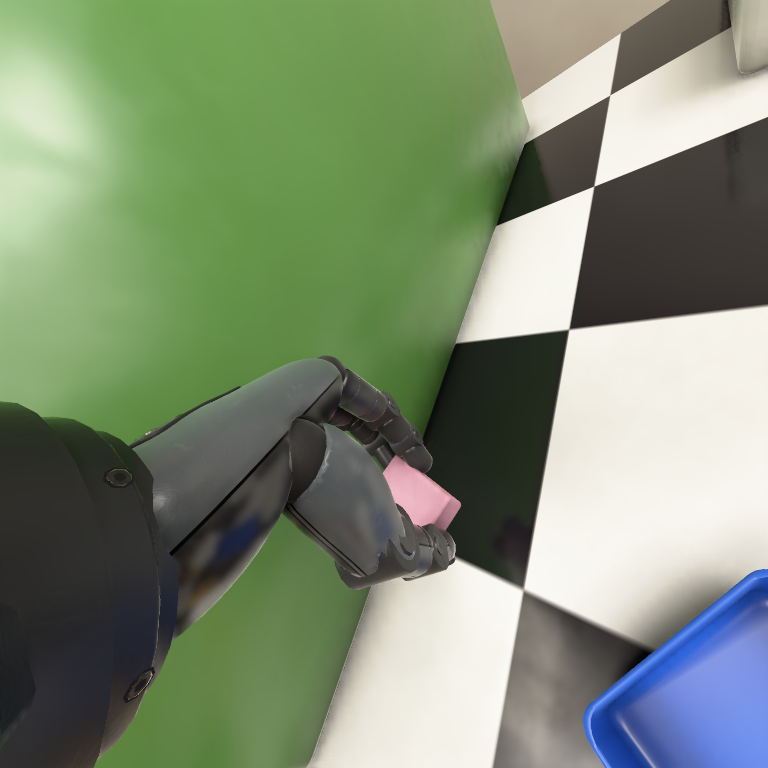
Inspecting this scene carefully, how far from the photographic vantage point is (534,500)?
0.774ft

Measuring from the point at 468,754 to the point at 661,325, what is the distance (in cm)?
33.5

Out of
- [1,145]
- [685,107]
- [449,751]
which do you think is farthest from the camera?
[685,107]

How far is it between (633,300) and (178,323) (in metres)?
0.36

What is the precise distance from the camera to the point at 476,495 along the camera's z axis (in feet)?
0.88

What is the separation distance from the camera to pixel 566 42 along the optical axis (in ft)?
3.59

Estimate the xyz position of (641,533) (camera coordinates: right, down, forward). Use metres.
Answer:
(0.163, 0.095, 0.189)

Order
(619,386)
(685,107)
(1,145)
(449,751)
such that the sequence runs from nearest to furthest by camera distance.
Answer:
(1,145)
(449,751)
(619,386)
(685,107)

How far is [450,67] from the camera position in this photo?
0.38 metres

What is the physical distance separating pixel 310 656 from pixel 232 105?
403 mm

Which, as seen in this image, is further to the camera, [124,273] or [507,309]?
[507,309]

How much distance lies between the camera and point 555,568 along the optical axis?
206 millimetres

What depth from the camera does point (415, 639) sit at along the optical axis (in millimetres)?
237

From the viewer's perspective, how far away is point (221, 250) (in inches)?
7.56

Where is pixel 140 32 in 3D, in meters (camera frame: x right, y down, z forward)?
(-0.135, -0.194, 0.164)

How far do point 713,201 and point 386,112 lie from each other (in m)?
0.32

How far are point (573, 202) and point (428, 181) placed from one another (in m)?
0.20

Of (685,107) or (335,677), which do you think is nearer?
(335,677)

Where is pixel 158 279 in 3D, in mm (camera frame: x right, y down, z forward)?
(-128, -59, 169)

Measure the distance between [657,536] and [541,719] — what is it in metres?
0.13

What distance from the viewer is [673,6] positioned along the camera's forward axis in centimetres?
48.8

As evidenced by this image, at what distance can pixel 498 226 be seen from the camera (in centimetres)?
47.0

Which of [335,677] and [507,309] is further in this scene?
[507,309]
